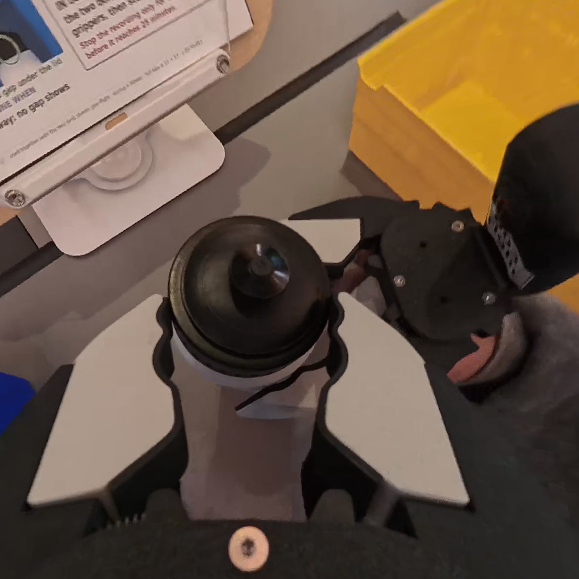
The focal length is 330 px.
- 3D distance between the surface at x=263, y=173 and the surface at x=269, y=46: 198 millimeters
- the surface at x=269, y=46 z distance from camera: 473 millimeters
- 3D distance between the surface at x=472, y=24 and the surface at x=208, y=201: 337 millimeters
- the surface at x=208, y=201 z distance from camera: 386 millimeters
- the surface at x=535, y=464 z distance from camera: 283 millimeters
- 3D distance between the surface at x=9, y=436 and the surface at x=505, y=527: 96 millimeters
- farther one between the surface at x=472, y=24 and the surface at x=505, y=527: The surface at x=472, y=24
- the surface at x=263, y=173 depth value: 403 millimeters
